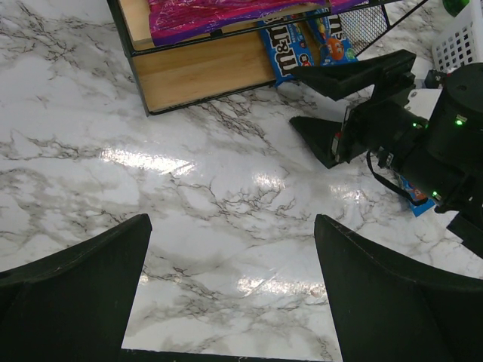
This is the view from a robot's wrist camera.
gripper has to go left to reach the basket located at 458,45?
no
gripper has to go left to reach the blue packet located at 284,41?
no
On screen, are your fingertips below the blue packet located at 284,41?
Yes.
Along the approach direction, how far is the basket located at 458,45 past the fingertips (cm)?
That'd be 32.4 cm.
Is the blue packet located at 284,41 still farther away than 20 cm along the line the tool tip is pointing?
yes
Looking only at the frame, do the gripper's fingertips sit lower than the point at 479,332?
No.
